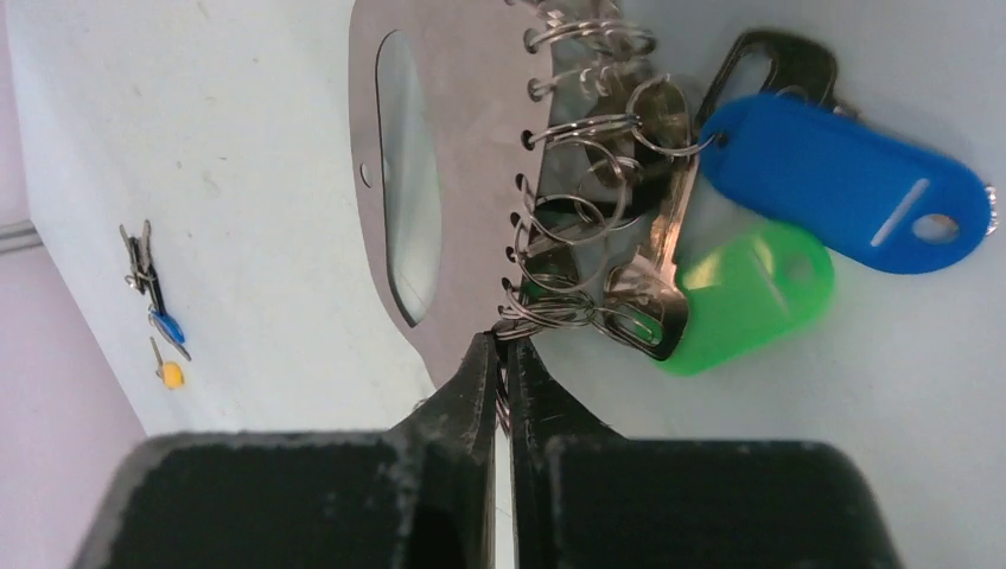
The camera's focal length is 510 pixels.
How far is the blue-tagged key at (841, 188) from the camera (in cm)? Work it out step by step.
Actual span ~ 2.0 cm
Endpoints: (822, 241), (865, 126)
Apparent span = sqrt((865 - 822)**2 + (241 - 126)**2) = 123 px
Distance = focal length * actual span / apparent span = 510 * 2.0 / 123 = 8.3 cm
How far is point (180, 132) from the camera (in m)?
0.276
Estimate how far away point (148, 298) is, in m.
0.429
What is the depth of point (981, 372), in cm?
9.1
